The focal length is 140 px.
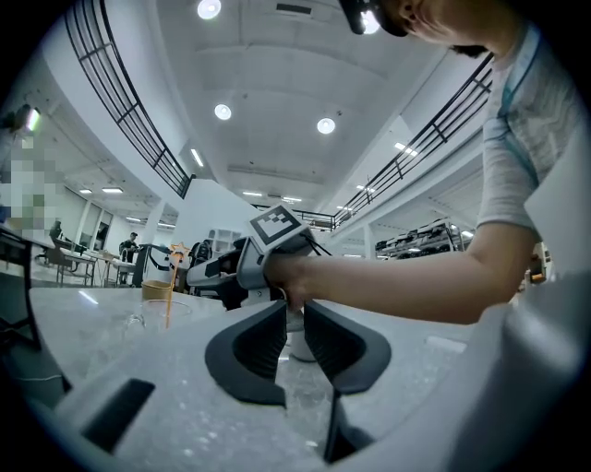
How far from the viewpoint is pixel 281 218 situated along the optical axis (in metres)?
0.18

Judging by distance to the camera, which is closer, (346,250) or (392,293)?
(392,293)

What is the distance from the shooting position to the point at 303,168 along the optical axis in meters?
6.39

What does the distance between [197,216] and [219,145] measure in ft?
11.98

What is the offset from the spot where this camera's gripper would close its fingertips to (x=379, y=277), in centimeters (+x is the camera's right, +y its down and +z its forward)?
(7.3, -1.0, 1.1)

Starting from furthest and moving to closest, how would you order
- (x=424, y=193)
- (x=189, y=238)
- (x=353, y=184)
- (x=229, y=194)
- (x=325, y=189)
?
(x=325, y=189)
(x=353, y=184)
(x=229, y=194)
(x=189, y=238)
(x=424, y=193)

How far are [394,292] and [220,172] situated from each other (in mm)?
7721

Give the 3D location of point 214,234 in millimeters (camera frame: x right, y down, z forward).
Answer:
(-2286, 45, 3596)

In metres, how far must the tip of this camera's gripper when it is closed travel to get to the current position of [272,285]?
0.07

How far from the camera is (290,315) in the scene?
0.501 ft

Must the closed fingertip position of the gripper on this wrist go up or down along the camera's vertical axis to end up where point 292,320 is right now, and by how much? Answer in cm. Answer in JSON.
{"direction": "down", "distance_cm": 5.2}

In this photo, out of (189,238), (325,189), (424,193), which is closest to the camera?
(424,193)

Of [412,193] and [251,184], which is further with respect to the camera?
[251,184]

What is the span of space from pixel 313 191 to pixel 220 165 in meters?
5.19

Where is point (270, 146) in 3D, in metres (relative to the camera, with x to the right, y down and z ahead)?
(-1.092, -3.658, 5.252)

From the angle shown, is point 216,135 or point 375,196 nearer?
point 375,196

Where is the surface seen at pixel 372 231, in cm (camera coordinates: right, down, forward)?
(216.8, -3.4, 367.5)

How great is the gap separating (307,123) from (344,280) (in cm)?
566.4

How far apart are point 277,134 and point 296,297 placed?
601.2cm

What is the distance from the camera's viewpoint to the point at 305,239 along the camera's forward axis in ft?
0.62

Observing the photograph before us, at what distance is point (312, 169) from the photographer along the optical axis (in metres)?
6.37

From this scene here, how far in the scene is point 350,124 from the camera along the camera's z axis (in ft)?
13.14

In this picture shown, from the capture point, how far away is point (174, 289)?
2609 mm

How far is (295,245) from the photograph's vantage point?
19.3cm

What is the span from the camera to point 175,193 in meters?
3.28

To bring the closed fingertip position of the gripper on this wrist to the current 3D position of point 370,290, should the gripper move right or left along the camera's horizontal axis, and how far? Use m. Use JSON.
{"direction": "right", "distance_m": 0.064}

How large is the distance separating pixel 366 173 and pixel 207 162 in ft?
22.60
